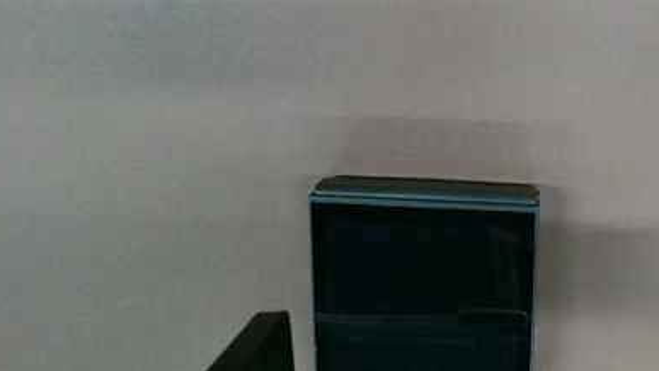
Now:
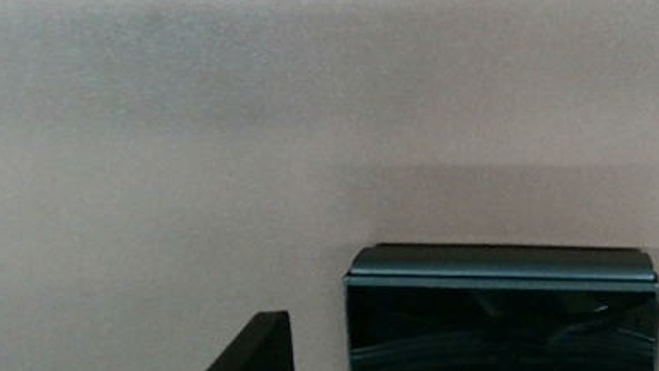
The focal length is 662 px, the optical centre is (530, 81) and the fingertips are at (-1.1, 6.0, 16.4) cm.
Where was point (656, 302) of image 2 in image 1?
[535, 219]
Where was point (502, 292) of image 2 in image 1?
[424, 209]
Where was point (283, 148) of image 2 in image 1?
[265, 102]
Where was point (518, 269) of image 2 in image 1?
[437, 195]
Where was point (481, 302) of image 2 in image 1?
[408, 215]
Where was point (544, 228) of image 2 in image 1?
[460, 167]
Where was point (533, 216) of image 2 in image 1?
[452, 158]
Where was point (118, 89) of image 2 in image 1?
[140, 53]
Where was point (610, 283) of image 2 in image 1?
[502, 206]
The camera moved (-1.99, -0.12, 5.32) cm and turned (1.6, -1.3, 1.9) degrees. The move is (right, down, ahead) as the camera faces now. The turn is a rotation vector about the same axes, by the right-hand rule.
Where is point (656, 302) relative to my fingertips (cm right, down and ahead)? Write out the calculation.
Match in image 1: (535, 219)
Lens distortion: small
Corrected for the turn = (535, 219) rotated by (-1.6, 1.3, -1.9) degrees = (555, 238)
Parallax in x = 555 - 656 = -101 px
Pixels from centre = 555 - 530 = 25 px
Depth = (focal length * move right - pixels from centre * move ahead) / parallax = (662 * (-1.99) - 25 * 5.32) / (-101) = (-1317.38 - 133) / (-101) = -1450.38 / (-101) = 14.4 cm
Right of the camera = (x - centre x) * depth / focal length = (656 - 530) * 14.4 / 662 = 2.7 cm
Down from the camera = (y - centre y) * depth / focal length = (302 - 81) * 14.4 / 662 = 4.8 cm
From the fingertips = (right, down, depth) - fingertips = (2.7, 4.8, 14.4) - (-1.1, 6.0, 16.4) = (3.8, -1.2, -2.0) cm
Between the fingers? maybe
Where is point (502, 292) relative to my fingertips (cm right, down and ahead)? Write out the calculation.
Match in image 1: (424, 209)
Lens distortion: small
Corrected for the turn = (424, 209) rotated by (-1.6, 1.3, -1.9) degrees = (443, 231)
Parallax in y = 231 - 292 = -61 px
Pixels from centre = 231 - 81 = 150 px
Depth = (focal length * move down - pixels from centre * move ahead) / parallax = (662 * (-0.12) - 150 * 5.32) / (-61) = (-79.44 - 798) / (-61) = -877.44 / (-61) = 14.4 cm
Right of the camera = (x - centre x) * depth / focal length = (502 - 530) * 14.4 / 662 = -0.6 cm
Down from the camera = (y - centre y) * depth / focal length = (292 - 81) * 14.4 / 662 = 4.6 cm
From the fingertips = (right, down, depth) - fingertips = (-0.6, 4.6, 14.4) - (-1.1, 6.0, 16.4) = (0.5, -1.4, -2.0) cm
Between the fingers? maybe
